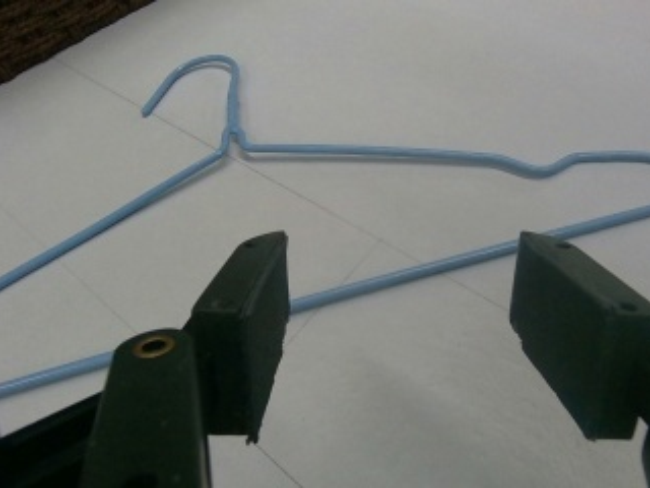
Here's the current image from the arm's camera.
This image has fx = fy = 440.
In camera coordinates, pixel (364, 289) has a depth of 17.6 centimetres.
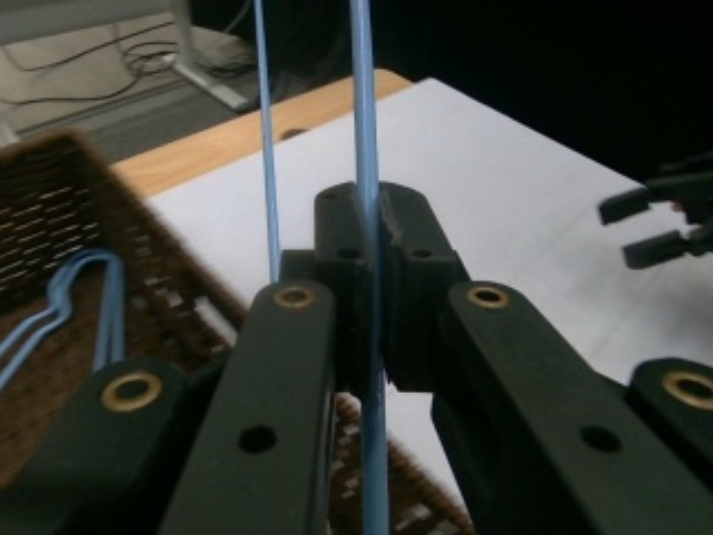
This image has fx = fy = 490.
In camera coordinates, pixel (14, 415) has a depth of 29.9 centimetres.
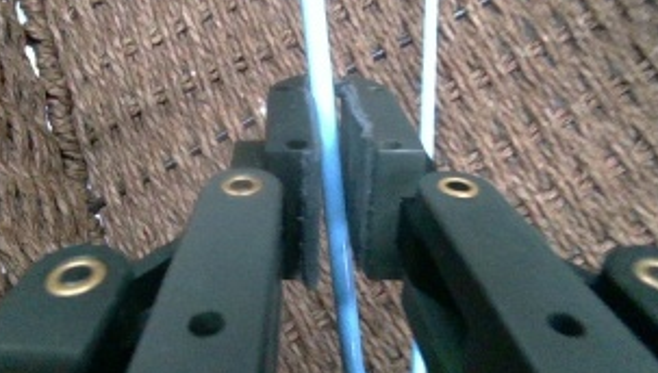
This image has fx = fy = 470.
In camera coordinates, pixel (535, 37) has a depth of 18.4 centimetres.
